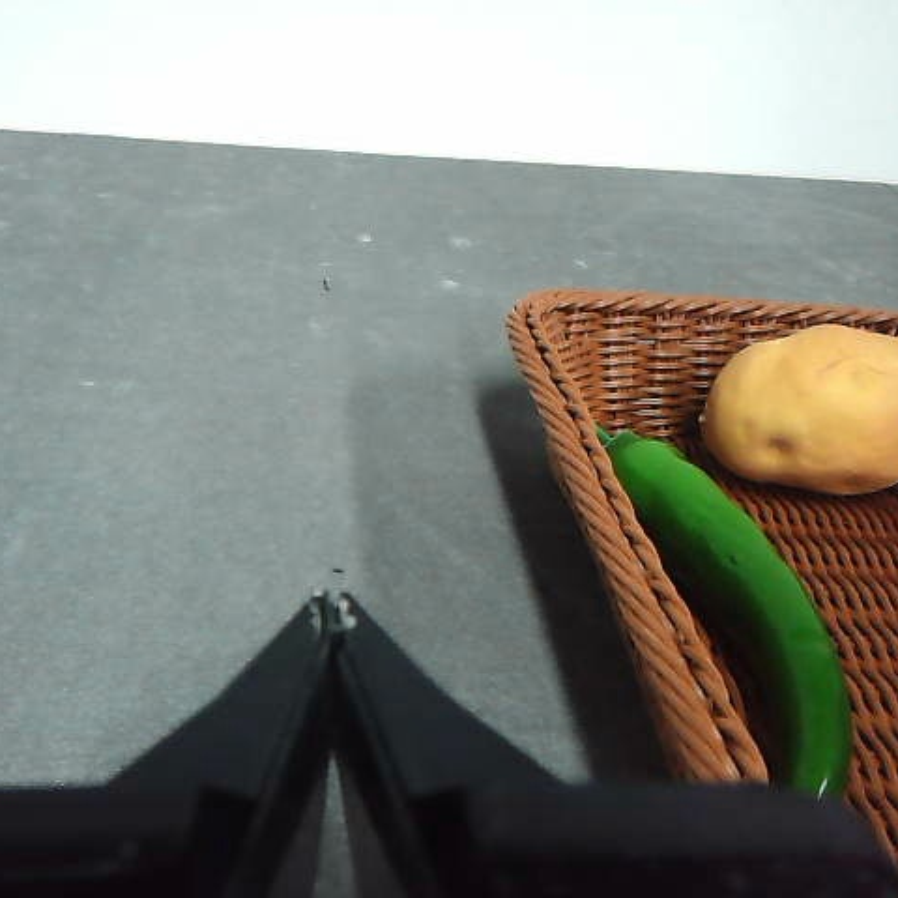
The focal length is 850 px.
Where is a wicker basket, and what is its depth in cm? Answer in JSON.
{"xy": [599, 470], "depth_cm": 25.5}
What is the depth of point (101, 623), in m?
0.273
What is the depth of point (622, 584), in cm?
21.9
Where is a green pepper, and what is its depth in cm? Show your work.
Location: (739, 590)
Endpoints: (706, 619), (794, 573)
Span in the image = √((794 − 706)² + (619 − 573)²) = 99 px
True span ≈ 2.9 cm
Distance = focal length × true span / span in the image = 850 × 2.9 / 99 = 24.9 cm
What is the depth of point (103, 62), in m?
0.690
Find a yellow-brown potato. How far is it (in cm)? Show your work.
Location: (814, 410)
Endpoints: (808, 328), (808, 491)
Span in the image = 491 − 328 = 163 px
True span ≈ 6.2 cm
Distance = focal length × true span / span in the image = 850 × 6.2 / 163 = 32.3 cm
